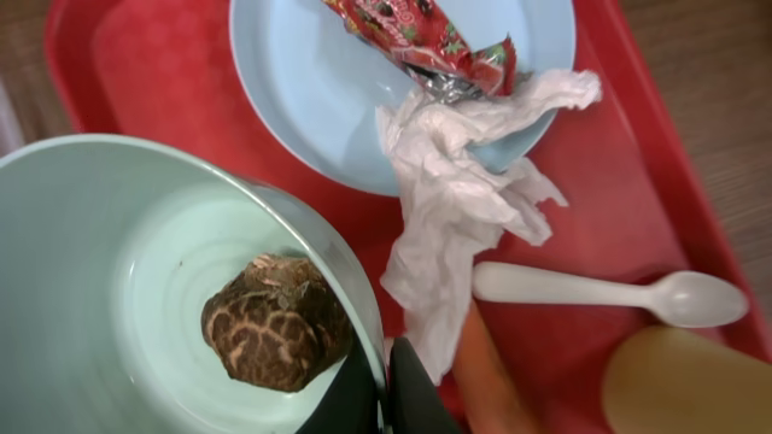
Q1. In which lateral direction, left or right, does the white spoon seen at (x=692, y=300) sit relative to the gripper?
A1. Looks like right.

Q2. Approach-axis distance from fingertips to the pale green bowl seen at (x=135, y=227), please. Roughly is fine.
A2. About 4 centimeters along the axis.

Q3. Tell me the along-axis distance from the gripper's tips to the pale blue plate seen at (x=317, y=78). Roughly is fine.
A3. 16 centimeters.

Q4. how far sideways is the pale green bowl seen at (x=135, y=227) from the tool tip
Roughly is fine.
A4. Close to 8 centimeters left.

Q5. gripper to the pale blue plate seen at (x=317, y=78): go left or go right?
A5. Left, as far as I can tell.

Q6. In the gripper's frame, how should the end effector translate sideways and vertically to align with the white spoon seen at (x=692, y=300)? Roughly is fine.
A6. The gripper should go 18 centimeters right and 7 centimeters down.

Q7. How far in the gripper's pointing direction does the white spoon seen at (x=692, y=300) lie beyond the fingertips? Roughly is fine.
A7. About 11 centimeters.

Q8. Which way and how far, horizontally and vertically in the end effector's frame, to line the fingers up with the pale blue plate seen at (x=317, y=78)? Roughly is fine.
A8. It's 4 centimeters left and 5 centimeters up.

